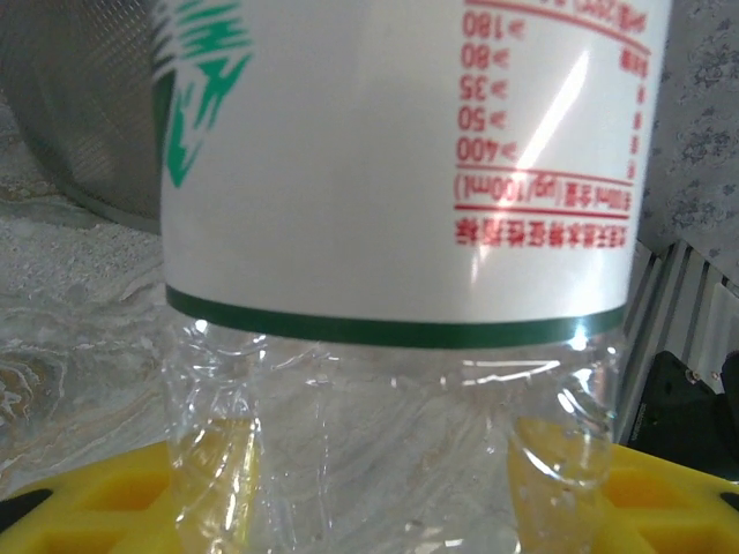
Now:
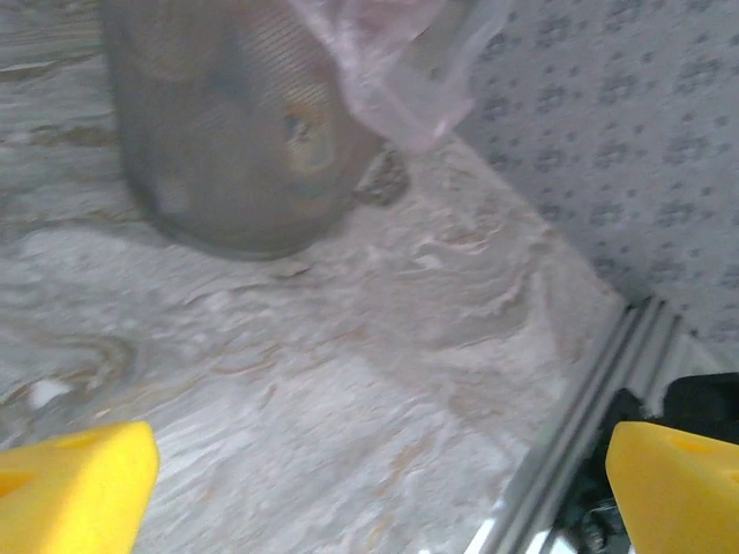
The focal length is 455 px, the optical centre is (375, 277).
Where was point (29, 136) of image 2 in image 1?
out of view
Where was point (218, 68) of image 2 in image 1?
out of view
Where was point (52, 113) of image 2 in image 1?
out of view
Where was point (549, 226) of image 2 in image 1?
hidden
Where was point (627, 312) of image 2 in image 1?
[653, 261]
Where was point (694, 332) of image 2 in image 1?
[726, 280]
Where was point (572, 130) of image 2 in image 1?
hidden
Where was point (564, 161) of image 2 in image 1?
hidden
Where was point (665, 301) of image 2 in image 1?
[692, 247]
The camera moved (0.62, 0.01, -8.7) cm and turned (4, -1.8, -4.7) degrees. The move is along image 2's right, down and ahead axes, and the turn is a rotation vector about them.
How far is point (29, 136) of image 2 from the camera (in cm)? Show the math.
Same point in image 1: out of view, so can't triangulate
Depth by eye: about 39.3 cm
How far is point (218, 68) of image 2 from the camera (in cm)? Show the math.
Same point in image 1: out of view, so can't triangulate
Depth by eye: about 26.3 cm
